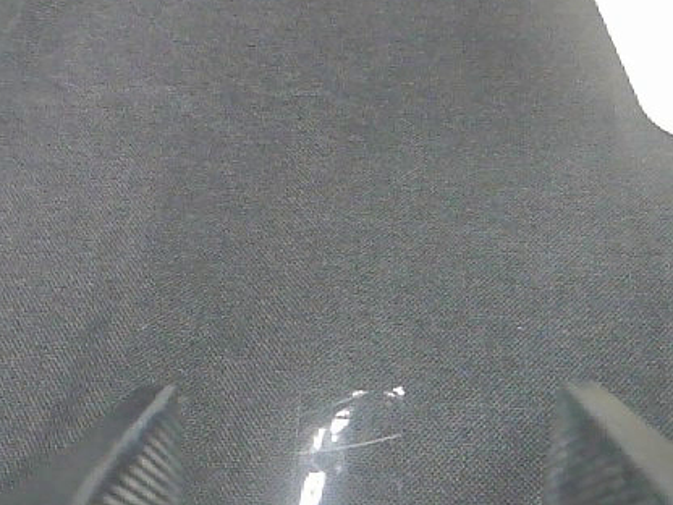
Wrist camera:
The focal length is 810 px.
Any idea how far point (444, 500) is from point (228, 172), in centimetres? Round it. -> Approx. 21 cm.
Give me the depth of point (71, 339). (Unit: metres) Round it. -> Approx. 0.39 m.
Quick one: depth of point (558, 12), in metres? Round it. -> Approx. 0.48 m.
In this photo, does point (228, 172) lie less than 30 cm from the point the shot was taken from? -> No.
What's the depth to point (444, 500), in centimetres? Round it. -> Approx. 33 cm.
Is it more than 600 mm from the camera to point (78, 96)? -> No.
